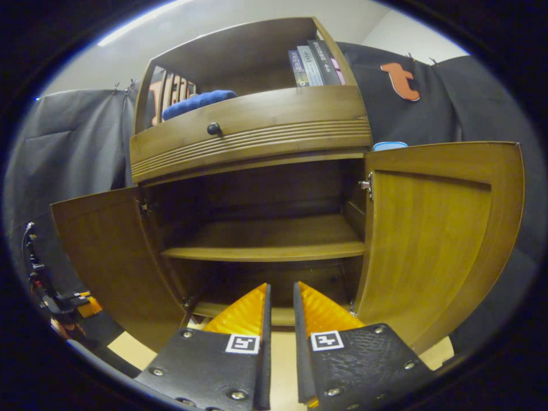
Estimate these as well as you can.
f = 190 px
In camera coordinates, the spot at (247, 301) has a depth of 4.4 inches.
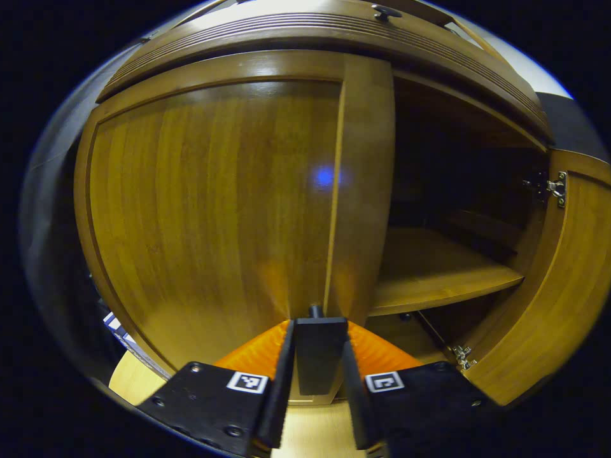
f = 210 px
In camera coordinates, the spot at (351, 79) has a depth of 3.4 inches.
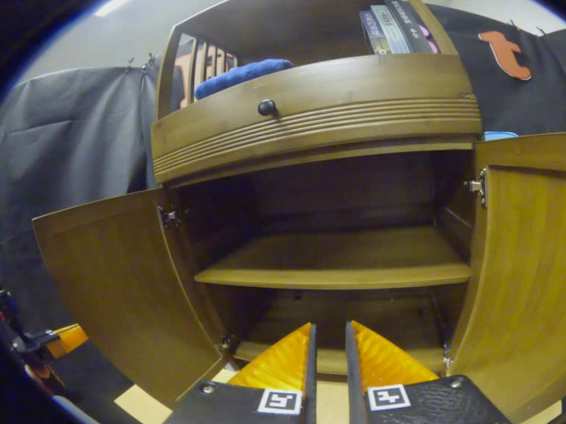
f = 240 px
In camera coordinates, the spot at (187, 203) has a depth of 19.1 inches.
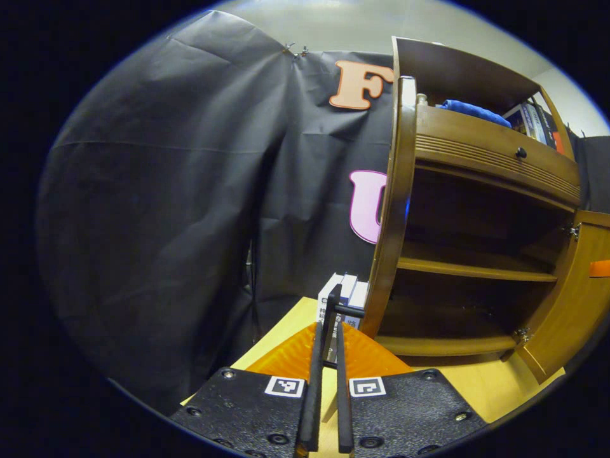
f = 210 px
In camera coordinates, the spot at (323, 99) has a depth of 27.3 inches.
